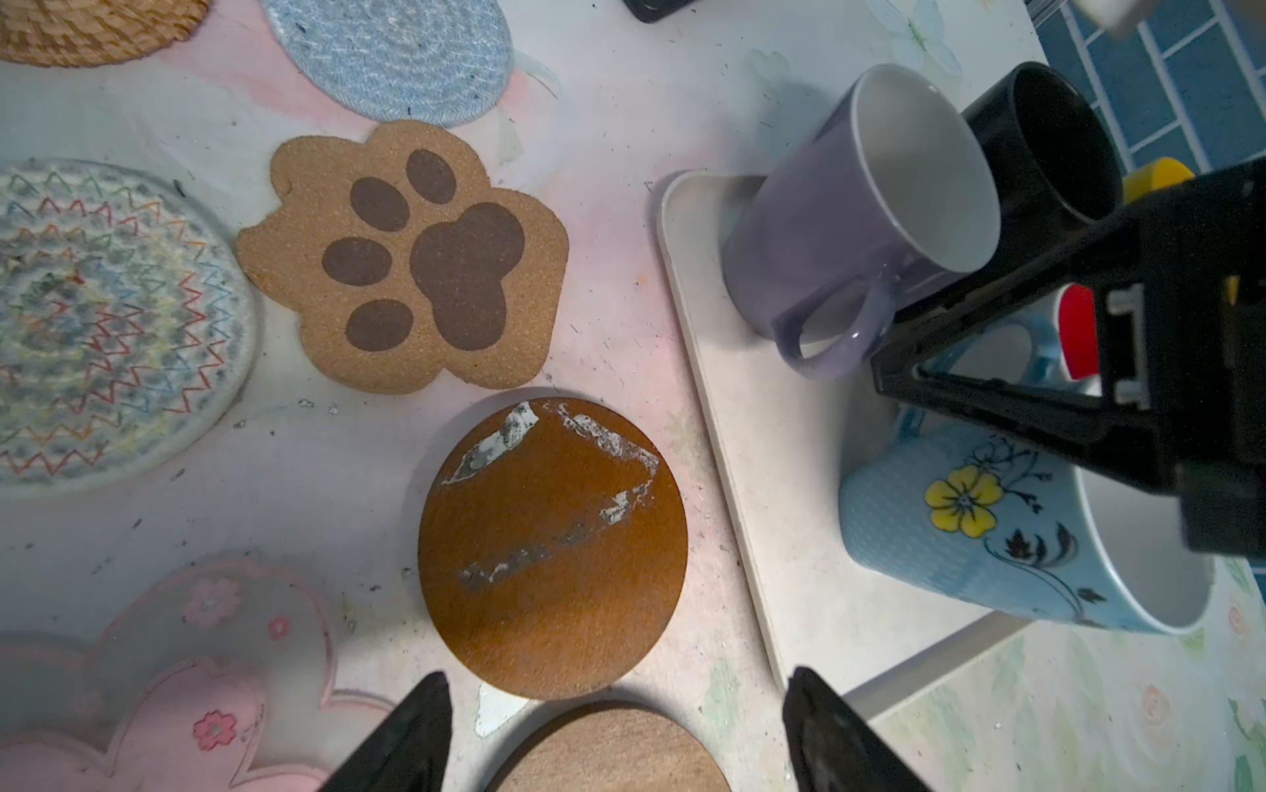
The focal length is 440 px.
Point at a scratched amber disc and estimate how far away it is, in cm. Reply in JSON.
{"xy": [552, 549], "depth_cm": 17.6}
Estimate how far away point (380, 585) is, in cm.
16.2
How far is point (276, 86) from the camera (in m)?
0.185
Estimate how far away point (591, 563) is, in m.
0.180
